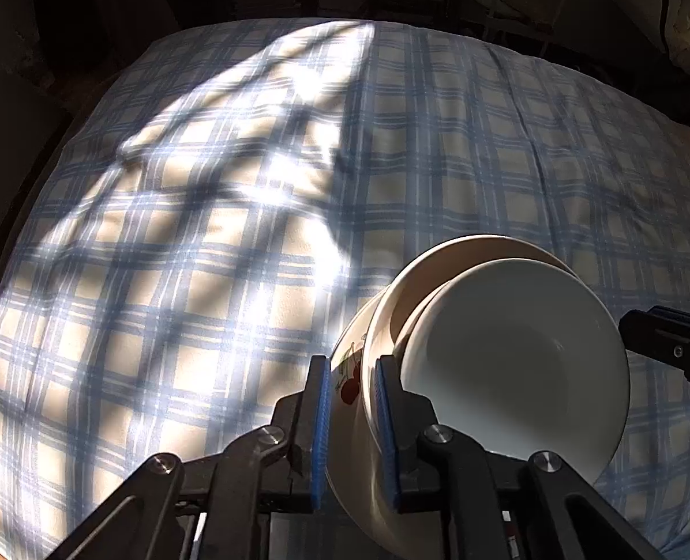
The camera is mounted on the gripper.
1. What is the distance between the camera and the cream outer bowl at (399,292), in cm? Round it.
About 14 cm.
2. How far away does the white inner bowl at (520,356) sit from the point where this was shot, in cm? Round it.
14 cm, roughly.
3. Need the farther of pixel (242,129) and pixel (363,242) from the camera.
Pixel (242,129) is the more distant one.
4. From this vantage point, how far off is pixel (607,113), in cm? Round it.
33 cm from the camera.
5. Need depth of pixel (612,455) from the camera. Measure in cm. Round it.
Roughly 11 cm.
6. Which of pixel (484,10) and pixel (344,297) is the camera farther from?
That would be pixel (484,10).
